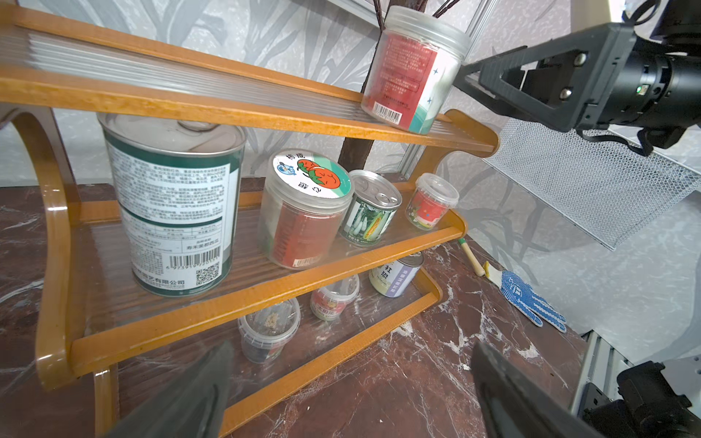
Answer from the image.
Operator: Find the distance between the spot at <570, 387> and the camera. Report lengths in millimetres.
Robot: 477 millimetres
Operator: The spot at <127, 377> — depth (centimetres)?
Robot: 26.1 centimetres
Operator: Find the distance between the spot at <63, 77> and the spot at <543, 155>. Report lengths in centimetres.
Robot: 86.1 centimetres
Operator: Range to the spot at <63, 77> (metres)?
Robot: 0.105 metres
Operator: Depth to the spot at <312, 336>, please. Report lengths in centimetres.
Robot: 36.7 centimetres
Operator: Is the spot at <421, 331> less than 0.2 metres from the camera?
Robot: No
